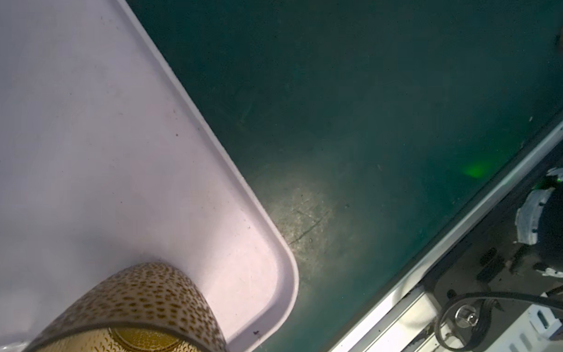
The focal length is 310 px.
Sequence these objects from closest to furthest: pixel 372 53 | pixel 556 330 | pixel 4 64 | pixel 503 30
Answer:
pixel 4 64
pixel 372 53
pixel 503 30
pixel 556 330

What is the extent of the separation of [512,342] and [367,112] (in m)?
0.202

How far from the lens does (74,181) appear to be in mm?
150

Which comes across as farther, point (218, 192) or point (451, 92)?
point (451, 92)

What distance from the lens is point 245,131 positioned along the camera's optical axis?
7.06 inches

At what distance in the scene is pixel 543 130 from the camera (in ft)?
0.799

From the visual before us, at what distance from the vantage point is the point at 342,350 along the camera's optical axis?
8.06 inches

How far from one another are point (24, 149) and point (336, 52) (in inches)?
6.86

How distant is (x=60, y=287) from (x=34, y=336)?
0.094 ft

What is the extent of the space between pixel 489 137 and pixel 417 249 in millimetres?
85

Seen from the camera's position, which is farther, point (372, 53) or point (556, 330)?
point (556, 330)

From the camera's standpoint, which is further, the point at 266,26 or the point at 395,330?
the point at 395,330

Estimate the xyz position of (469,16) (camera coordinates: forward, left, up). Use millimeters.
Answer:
(220, -113, 90)

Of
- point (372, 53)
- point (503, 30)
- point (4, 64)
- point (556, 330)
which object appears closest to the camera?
point (4, 64)

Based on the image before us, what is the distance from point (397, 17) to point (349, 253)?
0.135 meters

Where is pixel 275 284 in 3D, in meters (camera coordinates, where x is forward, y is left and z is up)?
(0.186, 0.005, -0.063)

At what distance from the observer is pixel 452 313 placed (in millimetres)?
219

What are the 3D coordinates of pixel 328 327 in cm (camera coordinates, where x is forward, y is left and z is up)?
(20.1, -3.0, -9.4)

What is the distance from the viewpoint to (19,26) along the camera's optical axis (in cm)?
14.1

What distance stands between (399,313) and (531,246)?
0.320 ft

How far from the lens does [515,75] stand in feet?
0.767

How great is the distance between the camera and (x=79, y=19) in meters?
0.149

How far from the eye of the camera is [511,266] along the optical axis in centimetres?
22.9
